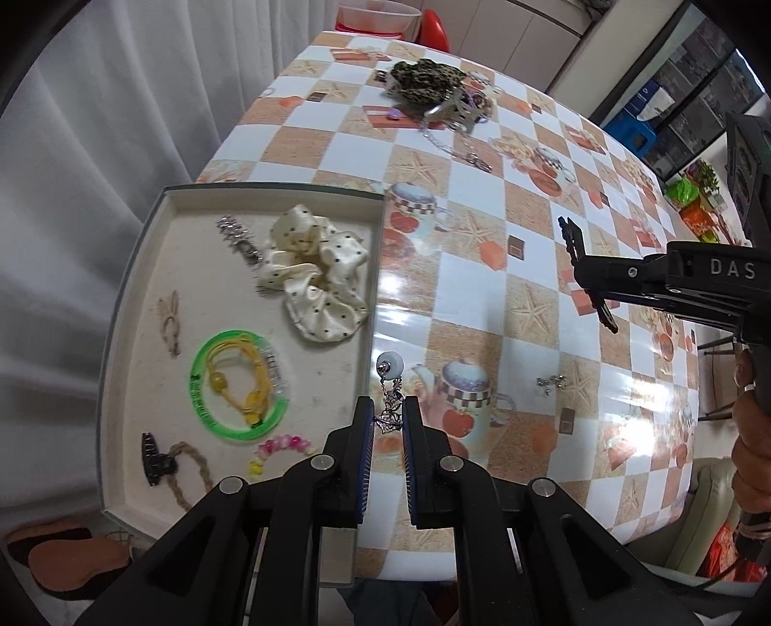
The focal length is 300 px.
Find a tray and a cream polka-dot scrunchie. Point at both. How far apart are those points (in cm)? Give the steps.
Tray: pixel (183, 253), depth ≈ 21.4 cm
Cream polka-dot scrunchie: pixel (312, 259), depth ≈ 20.5 cm
Gap across the image ≈ 12.9 cm
Depth gap = 21.4 − 20.5 = 0.9 cm
Distance = √(gap across the image² + depth gap²) = √(12.9² + 0.9²) = 12.9 cm
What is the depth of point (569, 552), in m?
0.04
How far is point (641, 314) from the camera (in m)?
0.29
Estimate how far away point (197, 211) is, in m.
0.23
